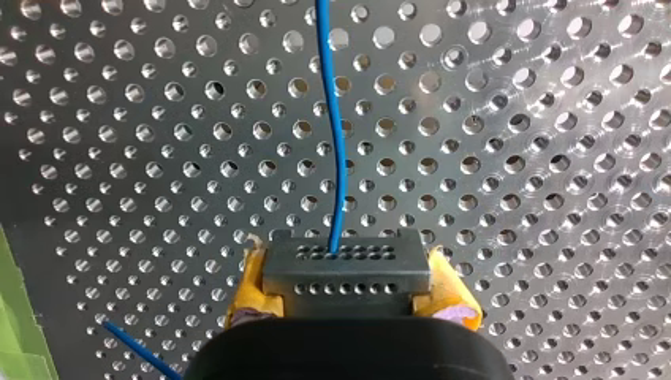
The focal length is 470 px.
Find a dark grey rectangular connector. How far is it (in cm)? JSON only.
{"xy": [360, 281], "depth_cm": 11.6}
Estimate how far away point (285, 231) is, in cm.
25.8
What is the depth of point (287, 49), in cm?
21.5
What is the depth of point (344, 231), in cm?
25.5
